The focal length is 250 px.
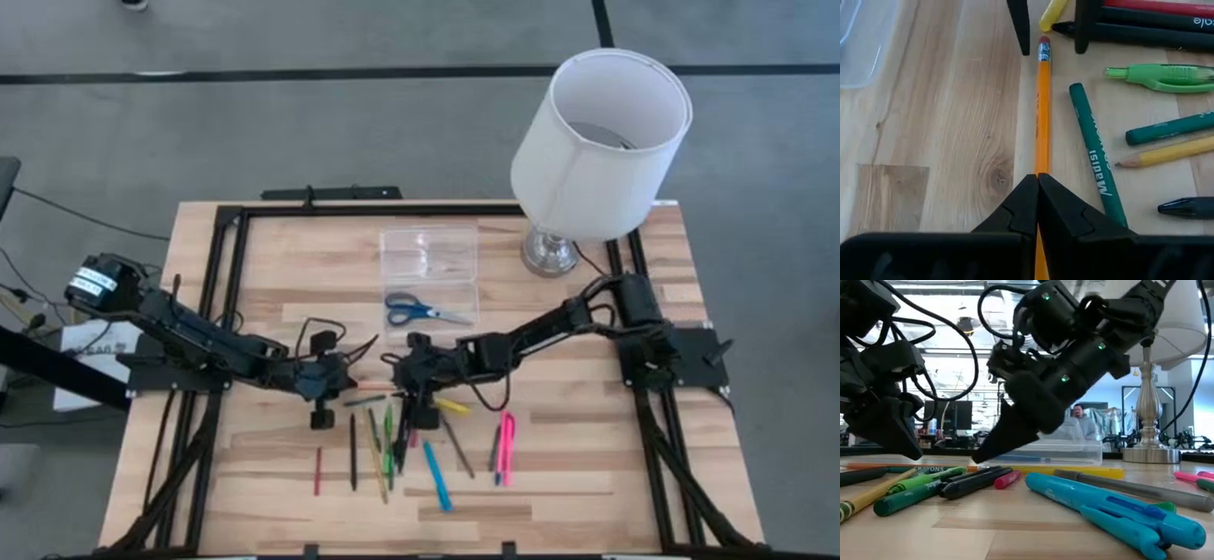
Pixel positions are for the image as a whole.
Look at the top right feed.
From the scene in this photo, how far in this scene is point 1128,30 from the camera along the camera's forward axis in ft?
0.50

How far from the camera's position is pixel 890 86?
0.488ft

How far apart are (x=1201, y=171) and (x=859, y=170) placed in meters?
0.17

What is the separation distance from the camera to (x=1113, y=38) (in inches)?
6.03

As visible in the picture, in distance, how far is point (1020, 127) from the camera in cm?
13.5

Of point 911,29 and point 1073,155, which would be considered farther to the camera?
point 911,29

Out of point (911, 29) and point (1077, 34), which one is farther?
point (911, 29)

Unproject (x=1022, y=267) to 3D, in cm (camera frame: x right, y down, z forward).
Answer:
(-0.1, 1.8, 3.6)

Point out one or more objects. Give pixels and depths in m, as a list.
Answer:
- orange pencil [1041, 109]: 0.134 m

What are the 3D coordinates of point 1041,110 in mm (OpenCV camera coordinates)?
(8, -15, 133)

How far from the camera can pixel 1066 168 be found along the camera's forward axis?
12.6cm

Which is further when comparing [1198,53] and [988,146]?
[1198,53]

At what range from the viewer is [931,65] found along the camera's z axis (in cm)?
15.4

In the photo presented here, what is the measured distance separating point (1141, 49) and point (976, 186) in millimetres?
125

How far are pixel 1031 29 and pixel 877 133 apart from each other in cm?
11.4

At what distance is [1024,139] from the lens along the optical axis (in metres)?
0.13

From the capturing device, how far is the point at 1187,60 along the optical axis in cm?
15.0

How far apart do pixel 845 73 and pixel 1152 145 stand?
18.6 centimetres
